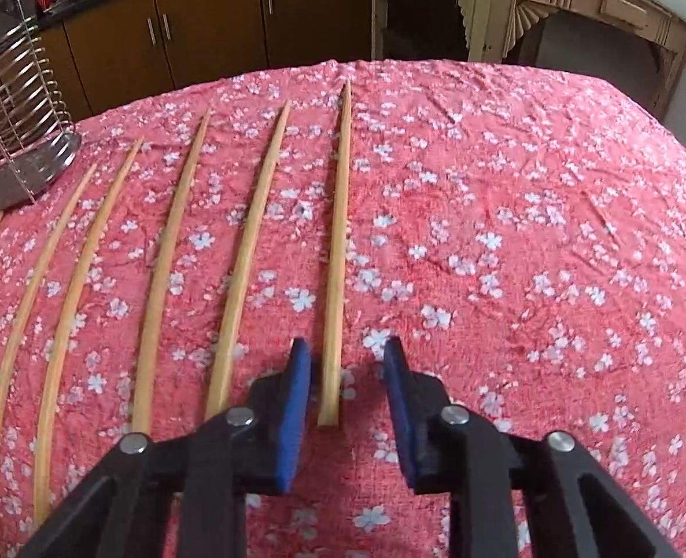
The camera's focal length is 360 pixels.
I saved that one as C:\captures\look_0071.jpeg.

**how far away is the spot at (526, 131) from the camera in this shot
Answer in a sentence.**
The camera sees the spot at (526, 131) at a depth of 22.7 centimetres.

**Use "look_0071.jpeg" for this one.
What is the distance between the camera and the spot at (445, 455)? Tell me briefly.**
The spot at (445, 455) sits 7.0 centimetres from the camera.

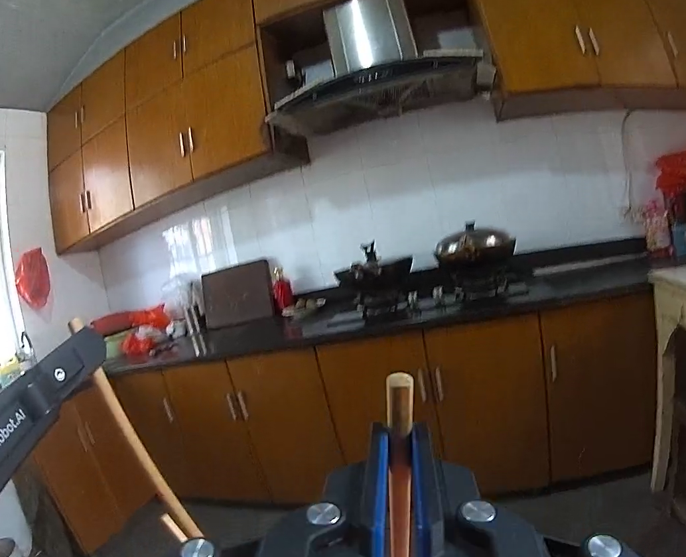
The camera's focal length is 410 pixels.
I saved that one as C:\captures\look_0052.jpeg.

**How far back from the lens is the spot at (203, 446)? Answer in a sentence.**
Looking through the camera, the spot at (203, 446) is about 155.2 centimetres away.

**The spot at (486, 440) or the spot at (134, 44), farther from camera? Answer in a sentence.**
In this photo, of the spot at (486, 440) and the spot at (134, 44), the more distant one is the spot at (134, 44).

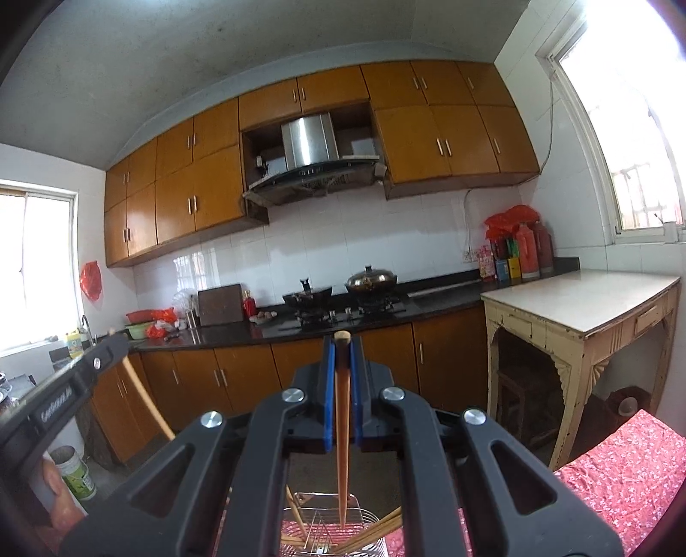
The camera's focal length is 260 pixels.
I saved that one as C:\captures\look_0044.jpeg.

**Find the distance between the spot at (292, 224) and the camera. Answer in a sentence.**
The spot at (292, 224) has a depth from the camera of 182.2 centimetres.

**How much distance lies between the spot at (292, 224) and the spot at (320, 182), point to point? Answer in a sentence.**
A straight line from the spot at (292, 224) to the spot at (320, 182) would be 44.3 centimetres long.

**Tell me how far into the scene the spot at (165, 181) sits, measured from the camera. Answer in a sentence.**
The z-distance from the camera to the spot at (165, 181) is 152.5 centimetres.

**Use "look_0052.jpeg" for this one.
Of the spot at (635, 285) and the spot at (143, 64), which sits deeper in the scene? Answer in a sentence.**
For the spot at (635, 285) versus the spot at (143, 64), the deeper object is the spot at (143, 64).

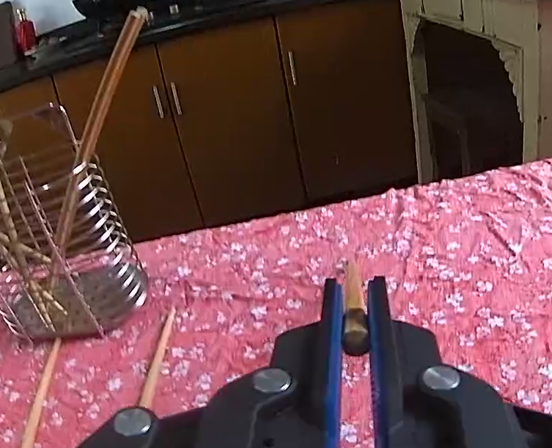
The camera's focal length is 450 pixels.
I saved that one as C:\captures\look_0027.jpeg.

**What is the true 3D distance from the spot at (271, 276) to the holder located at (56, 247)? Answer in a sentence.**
distance from the spot at (271, 276) to the holder located at (56, 247) is roughly 16.8 centimetres

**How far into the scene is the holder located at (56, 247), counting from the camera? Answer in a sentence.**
The camera is separated from the holder located at (56, 247) by 30.9 centimetres.

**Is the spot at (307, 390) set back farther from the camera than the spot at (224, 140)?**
no

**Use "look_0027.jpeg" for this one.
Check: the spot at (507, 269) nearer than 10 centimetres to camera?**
no

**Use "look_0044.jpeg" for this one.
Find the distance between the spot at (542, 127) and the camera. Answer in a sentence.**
The distance from the camera to the spot at (542, 127) is 110.5 centimetres.

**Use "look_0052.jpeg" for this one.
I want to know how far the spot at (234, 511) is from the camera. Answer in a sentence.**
The spot at (234, 511) has a depth from the camera of 154.0 centimetres.

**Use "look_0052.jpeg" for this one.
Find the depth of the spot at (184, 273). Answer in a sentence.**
Seen from the camera, the spot at (184, 273) lies at a depth of 213.4 centimetres.

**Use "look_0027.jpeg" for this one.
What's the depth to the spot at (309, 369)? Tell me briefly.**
The camera depth at the spot at (309, 369) is 8.9 centimetres.

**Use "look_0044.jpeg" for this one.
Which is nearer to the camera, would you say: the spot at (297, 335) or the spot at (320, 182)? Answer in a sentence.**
Checking the spot at (297, 335) against the spot at (320, 182), the one with less depth is the spot at (297, 335).

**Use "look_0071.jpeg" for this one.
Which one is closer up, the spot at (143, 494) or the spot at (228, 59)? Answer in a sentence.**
Of the two, the spot at (143, 494) and the spot at (228, 59), the one nearest the camera is the spot at (143, 494).

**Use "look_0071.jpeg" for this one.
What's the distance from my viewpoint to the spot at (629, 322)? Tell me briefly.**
The spot at (629, 322) sits 12.9 centimetres from the camera.

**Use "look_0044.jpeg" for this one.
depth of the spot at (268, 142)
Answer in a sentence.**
The distance between the lens and the spot at (268, 142) is 171.1 centimetres.

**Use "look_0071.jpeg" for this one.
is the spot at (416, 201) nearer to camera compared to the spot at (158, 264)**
no

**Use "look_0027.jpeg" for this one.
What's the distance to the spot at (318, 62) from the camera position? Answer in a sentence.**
In camera coordinates, the spot at (318, 62) has a depth of 130.1 centimetres.

